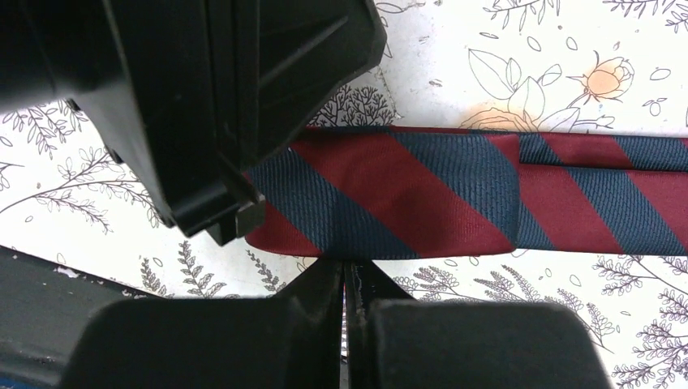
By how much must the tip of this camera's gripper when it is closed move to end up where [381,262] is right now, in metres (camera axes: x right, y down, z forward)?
(0.016, 0.010, 0.005)

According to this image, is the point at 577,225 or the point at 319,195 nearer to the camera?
the point at 319,195

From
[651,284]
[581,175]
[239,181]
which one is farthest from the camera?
[651,284]

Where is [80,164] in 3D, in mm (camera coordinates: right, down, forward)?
(-113, -15, 148)

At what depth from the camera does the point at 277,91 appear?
0.098 meters

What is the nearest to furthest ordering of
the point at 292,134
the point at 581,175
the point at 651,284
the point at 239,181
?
the point at 239,181 < the point at 292,134 < the point at 581,175 < the point at 651,284

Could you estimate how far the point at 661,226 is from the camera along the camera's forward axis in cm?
13.7

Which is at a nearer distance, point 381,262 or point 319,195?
point 319,195

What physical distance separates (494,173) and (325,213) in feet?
0.178

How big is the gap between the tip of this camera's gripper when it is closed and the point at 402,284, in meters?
0.033

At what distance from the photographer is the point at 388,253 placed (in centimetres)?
11.2

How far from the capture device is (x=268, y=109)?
9.8 cm

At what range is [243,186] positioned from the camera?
0.065 m

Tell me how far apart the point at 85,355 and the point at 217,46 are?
0.155ft

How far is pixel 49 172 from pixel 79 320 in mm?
67

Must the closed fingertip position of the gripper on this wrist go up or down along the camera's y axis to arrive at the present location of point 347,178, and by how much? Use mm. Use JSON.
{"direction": "up", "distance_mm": 25}

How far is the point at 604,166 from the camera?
0.467 ft

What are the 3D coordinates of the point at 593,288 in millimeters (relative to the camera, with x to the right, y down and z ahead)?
(111, 40, 157)

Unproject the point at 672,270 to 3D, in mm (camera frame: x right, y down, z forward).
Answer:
(146, 32, 156)

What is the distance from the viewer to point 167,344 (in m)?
0.031

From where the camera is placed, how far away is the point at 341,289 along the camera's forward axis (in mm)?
86

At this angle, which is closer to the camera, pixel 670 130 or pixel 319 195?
pixel 319 195

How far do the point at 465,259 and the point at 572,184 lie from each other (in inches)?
2.04

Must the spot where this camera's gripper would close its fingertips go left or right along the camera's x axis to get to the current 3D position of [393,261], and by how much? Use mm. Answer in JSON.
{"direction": "right", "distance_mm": 21}

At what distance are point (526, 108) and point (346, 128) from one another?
76mm

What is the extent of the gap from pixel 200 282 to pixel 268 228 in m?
0.065

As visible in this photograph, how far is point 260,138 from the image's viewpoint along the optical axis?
9.1cm
